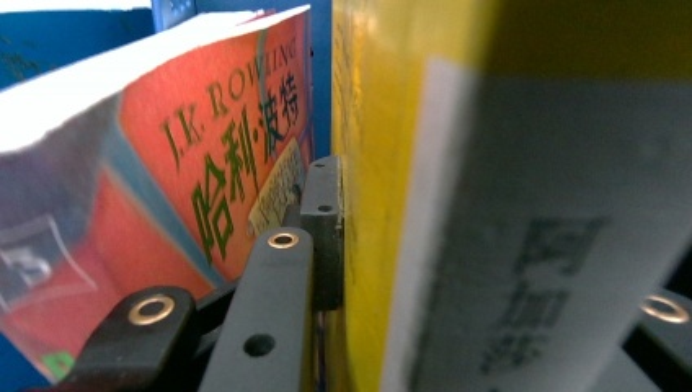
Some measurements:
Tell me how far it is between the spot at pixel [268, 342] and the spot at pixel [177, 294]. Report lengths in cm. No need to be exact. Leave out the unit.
2

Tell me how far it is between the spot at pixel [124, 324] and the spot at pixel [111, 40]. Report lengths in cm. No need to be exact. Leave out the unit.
12

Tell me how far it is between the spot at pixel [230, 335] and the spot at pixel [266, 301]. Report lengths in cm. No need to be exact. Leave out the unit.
1

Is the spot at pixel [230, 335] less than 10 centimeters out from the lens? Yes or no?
yes

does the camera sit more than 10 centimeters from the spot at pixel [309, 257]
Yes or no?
no

